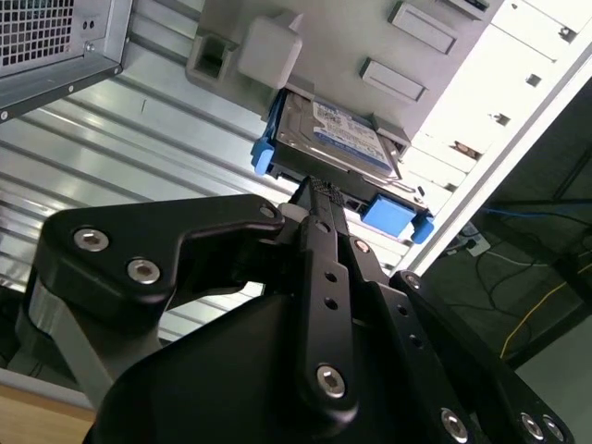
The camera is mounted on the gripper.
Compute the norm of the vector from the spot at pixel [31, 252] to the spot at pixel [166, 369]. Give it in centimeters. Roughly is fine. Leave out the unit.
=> 49
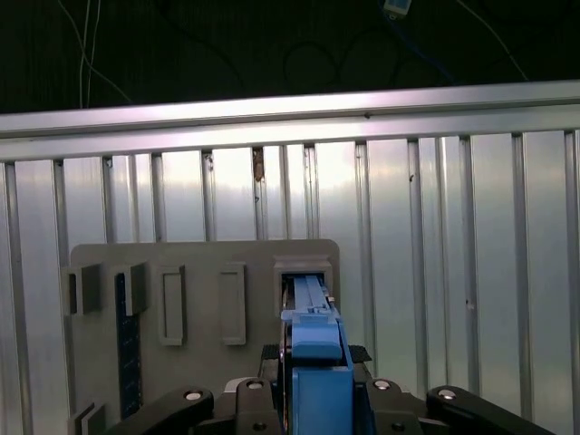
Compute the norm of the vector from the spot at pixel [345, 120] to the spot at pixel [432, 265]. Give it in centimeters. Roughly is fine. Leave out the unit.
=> 13
